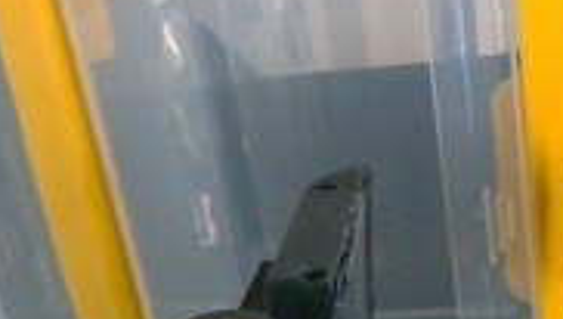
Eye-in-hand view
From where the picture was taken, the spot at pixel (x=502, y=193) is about 10.6cm away.
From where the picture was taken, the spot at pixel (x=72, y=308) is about 14.8cm away.
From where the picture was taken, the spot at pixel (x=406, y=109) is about 12.0cm away.
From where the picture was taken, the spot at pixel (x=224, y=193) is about 13.3cm away.
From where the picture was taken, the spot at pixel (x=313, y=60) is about 12.3cm away.
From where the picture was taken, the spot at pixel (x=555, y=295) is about 11.0cm away.
